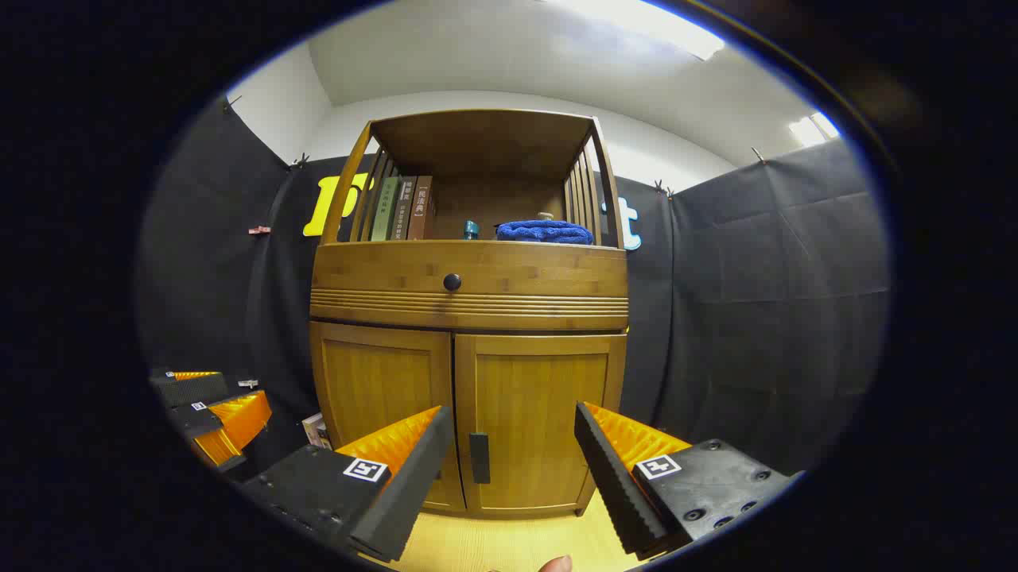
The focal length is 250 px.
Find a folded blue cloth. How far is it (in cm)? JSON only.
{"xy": [545, 231], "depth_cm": 45.0}
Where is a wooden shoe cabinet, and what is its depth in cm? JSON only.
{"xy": [469, 286], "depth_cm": 36.0}
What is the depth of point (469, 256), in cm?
36.7
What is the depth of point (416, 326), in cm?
35.2
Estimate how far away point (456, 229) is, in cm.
76.9
